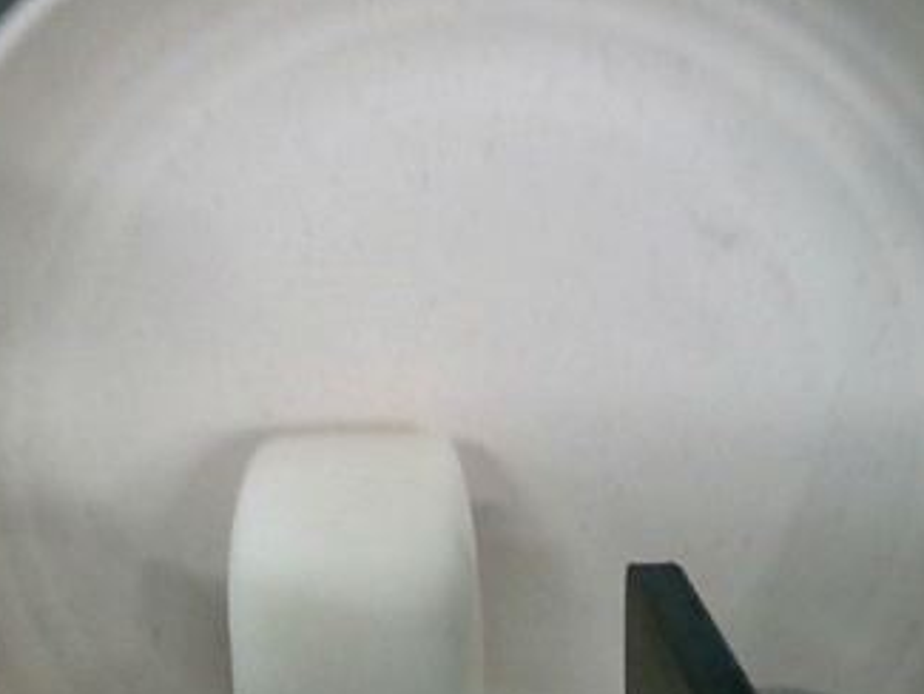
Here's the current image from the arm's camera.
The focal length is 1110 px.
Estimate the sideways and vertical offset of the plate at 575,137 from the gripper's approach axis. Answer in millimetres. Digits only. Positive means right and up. (42, 74)
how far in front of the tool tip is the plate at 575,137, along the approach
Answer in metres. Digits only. 0.021
